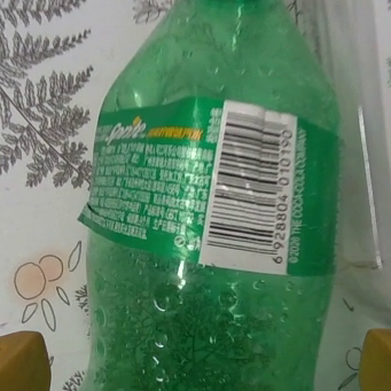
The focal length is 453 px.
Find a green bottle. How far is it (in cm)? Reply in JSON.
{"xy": [212, 259], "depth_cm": 8.3}
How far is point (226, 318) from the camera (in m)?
0.08
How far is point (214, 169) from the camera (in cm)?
8.3
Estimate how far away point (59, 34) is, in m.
0.15
